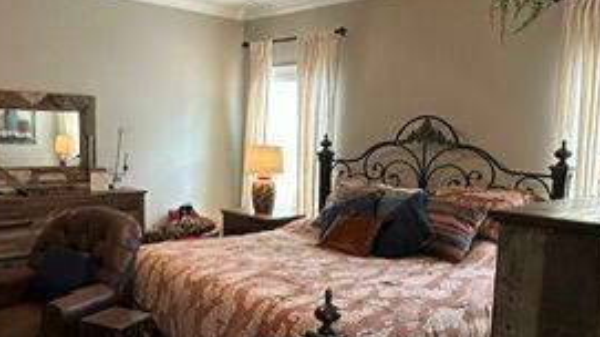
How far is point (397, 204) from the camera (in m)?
3.886
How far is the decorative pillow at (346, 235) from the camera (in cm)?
381.2
